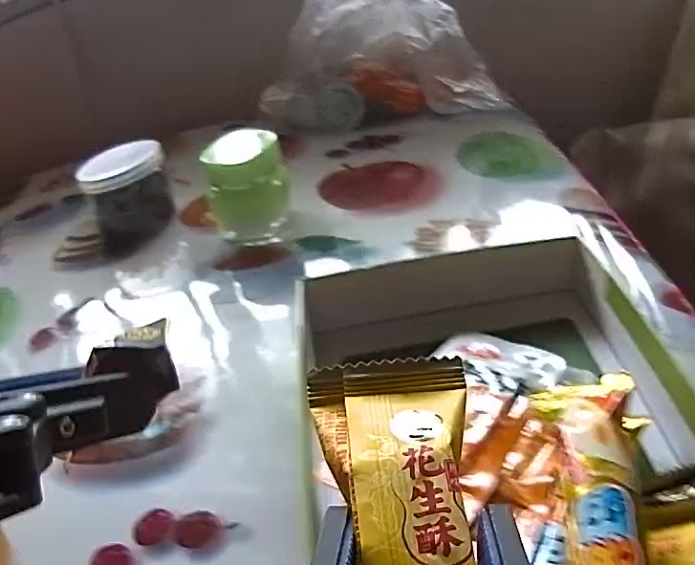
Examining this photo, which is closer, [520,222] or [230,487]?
[230,487]

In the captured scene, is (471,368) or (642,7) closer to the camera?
(471,368)

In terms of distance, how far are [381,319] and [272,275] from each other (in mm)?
91

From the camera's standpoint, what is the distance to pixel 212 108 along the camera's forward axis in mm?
660

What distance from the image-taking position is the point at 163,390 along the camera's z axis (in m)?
0.178

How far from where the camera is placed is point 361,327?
30.4 centimetres

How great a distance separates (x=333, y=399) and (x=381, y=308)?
0.543 feet

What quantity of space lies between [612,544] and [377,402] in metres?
0.078

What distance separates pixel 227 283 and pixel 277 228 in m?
0.060

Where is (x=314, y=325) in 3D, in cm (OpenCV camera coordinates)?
(-1.7, 2.2, 30.2)

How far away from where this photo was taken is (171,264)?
40.0cm

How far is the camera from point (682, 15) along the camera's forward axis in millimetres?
595

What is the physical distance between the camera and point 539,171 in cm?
42.5

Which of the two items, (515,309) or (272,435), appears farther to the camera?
(515,309)

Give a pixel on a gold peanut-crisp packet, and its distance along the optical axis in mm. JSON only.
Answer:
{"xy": [415, 524], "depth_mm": 106}

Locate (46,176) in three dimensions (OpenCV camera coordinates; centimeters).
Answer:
(-36.0, -13.7, 63.3)

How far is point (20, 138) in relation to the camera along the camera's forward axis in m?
0.651

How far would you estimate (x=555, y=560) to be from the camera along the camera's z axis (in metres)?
0.157

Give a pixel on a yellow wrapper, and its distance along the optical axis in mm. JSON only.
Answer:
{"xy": [606, 543], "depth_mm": 138}
